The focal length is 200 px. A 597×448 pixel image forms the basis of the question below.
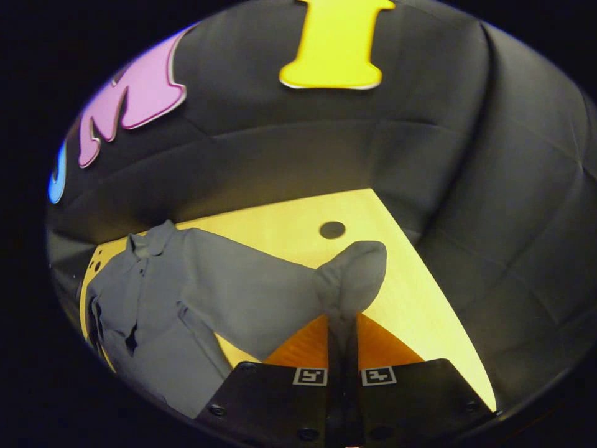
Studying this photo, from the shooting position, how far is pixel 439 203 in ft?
1.408

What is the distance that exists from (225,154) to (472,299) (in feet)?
2.503

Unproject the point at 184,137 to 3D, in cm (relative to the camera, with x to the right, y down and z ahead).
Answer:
(-20.6, -16.4, 27.3)

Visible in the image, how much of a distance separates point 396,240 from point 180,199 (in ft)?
1.473

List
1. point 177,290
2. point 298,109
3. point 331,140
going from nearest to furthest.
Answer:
point 177,290 → point 298,109 → point 331,140

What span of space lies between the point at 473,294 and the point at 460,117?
1.800ft

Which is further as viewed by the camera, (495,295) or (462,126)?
(495,295)

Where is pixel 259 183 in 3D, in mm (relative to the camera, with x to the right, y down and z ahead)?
(-83, -94, 404)

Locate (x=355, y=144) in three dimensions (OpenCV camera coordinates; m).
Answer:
(0.103, -0.175, 0.345)

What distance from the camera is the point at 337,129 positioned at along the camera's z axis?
0.313 meters

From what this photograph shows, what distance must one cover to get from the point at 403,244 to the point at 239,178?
0.333 metres

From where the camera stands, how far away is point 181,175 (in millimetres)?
341

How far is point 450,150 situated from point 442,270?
390 millimetres

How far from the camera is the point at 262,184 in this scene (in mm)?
406

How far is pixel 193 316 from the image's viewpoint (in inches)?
8.09

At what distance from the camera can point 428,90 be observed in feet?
0.759

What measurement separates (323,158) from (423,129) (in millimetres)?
223

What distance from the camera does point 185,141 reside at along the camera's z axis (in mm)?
280

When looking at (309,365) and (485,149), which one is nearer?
(309,365)

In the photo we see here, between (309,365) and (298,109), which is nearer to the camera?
(309,365)

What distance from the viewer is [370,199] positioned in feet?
1.206

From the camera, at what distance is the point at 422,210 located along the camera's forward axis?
0.466 m

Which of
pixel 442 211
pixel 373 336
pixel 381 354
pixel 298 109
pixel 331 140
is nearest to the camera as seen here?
pixel 381 354
